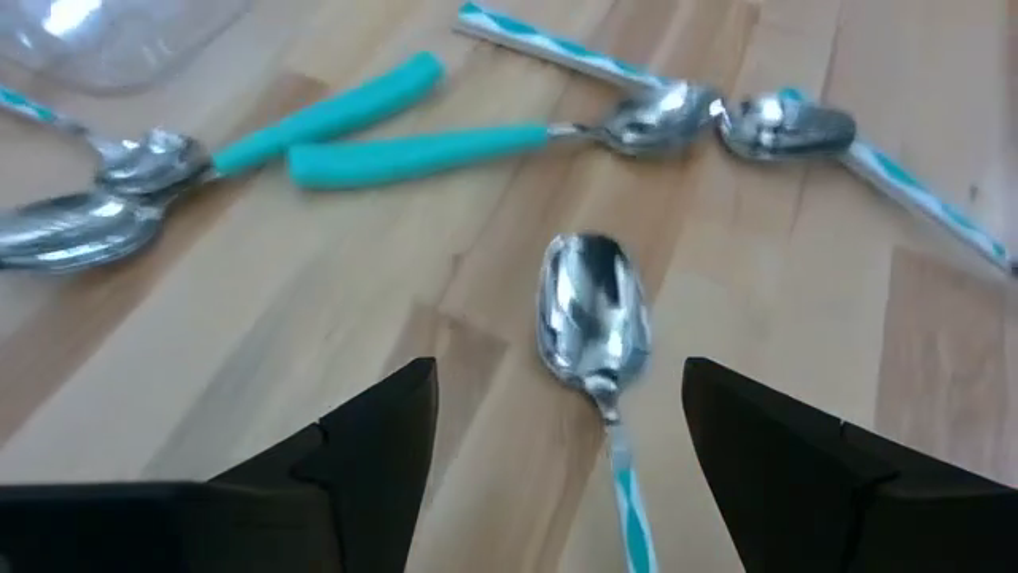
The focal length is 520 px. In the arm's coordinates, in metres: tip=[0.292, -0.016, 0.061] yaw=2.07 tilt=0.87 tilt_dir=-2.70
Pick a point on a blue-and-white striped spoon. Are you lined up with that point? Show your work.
Blue-and-white striped spoon: at (592, 341)
Where the gripper would land if lowered vertically: (530, 455)
Error right in the picture ≈ 0.021 m
Error up in the picture ≈ 0.036 m
Picture right, in the arm's axes = (cos(yaw), sin(yaw)) = (cos(2.07), sin(2.07)) = (-0.479, 0.878)
Picture up, in the arm's axes = (-sin(yaw), cos(yaw)) = (-0.878, -0.479)
Move = error right · picture right + error up · picture up = 0.021 · (-0.479, 0.878) + 0.036 · (-0.878, -0.479) = (-0.042, 0.001) m
Target = tip + move = (0.292, -0.016) + (-0.042, 0.001) = (0.250, -0.015) m
Distance to move = √((-0.042)² + 0.001²) = 0.042 m
Lined up (within 0.02 m)? 0.042 ≥ 0.02, so no
